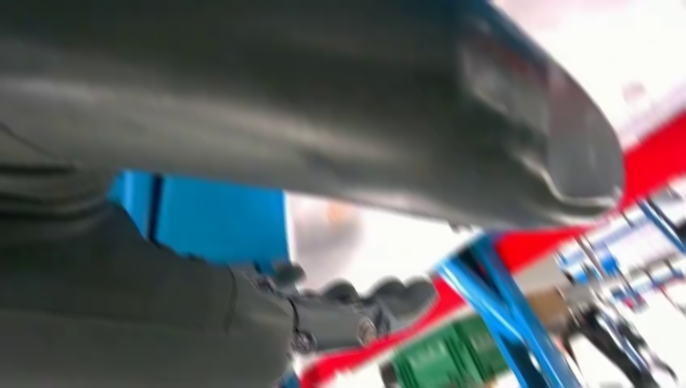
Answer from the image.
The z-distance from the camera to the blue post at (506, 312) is 36.1 cm.
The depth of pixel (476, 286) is 37.2 cm.
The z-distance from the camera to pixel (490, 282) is 37.8 cm.
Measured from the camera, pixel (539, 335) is 34.6 cm away.
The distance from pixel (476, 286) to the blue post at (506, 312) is 3.7 cm.
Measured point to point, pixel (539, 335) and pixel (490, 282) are 6.6 cm apart.
